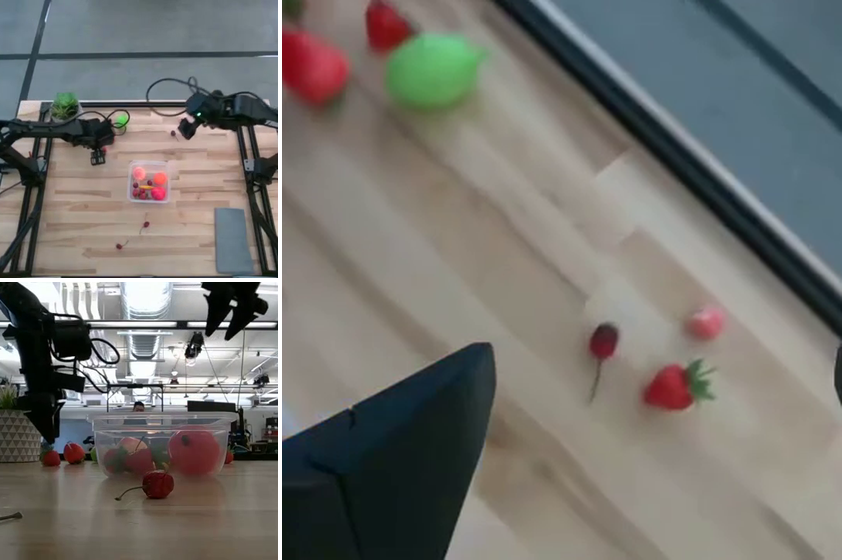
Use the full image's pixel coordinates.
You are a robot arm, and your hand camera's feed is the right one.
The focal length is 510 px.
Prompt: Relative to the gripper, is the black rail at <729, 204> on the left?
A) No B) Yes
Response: A) No

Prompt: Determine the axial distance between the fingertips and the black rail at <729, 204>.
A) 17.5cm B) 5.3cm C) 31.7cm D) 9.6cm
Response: C) 31.7cm

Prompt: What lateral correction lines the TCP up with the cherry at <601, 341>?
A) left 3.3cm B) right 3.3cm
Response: A) left 3.3cm

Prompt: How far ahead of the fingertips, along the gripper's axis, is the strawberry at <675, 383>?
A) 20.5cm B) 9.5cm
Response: A) 20.5cm

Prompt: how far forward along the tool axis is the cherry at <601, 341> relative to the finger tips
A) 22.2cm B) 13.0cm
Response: A) 22.2cm

